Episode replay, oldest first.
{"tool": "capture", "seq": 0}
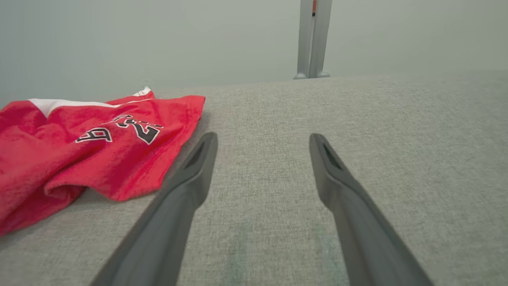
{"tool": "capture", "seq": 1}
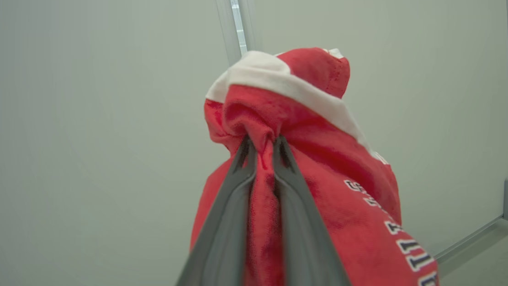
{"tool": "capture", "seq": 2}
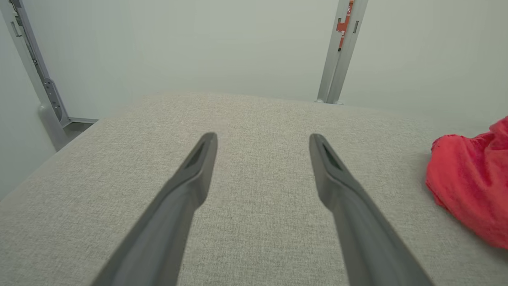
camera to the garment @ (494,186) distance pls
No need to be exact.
20 centimetres

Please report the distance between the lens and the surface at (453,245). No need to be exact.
21 centimetres

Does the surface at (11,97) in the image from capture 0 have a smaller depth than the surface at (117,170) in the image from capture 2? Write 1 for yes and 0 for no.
0

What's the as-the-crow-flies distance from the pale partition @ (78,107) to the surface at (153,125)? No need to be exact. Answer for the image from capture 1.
14 centimetres

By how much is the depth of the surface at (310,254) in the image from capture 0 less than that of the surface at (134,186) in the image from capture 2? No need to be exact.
12 centimetres

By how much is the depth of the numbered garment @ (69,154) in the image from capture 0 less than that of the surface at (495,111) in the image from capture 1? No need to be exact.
53 centimetres

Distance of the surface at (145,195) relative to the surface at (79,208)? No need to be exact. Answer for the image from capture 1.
13 centimetres

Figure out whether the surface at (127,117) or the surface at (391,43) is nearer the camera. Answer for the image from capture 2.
The surface at (127,117)

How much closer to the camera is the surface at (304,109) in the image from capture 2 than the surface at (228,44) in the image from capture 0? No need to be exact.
16 centimetres

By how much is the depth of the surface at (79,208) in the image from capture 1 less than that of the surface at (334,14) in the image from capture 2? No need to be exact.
16 centimetres

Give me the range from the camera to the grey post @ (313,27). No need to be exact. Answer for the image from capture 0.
55 centimetres

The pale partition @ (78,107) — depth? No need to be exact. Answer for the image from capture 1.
42 centimetres

